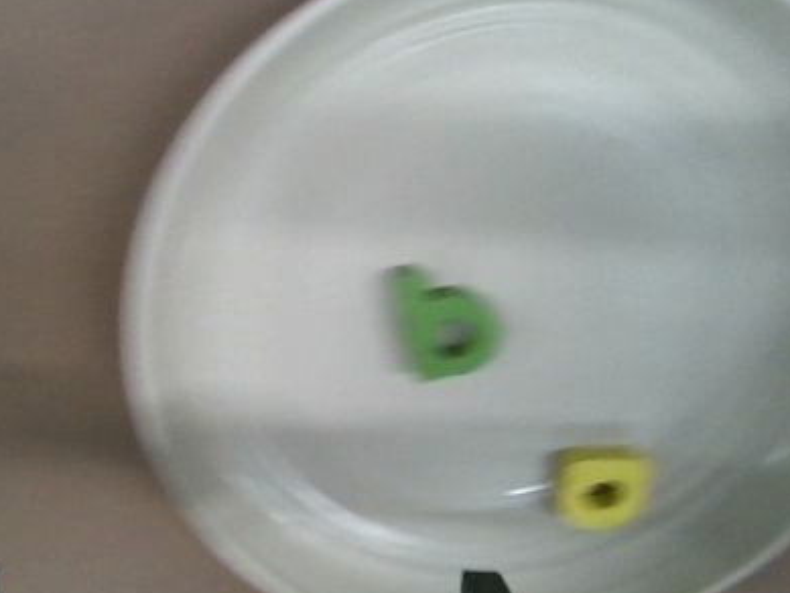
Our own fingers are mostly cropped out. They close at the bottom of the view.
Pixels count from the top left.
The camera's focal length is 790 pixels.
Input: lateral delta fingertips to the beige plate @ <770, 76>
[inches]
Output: 5.0 in to the right.
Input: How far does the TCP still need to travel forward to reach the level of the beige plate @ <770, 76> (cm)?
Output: 3.5 cm.
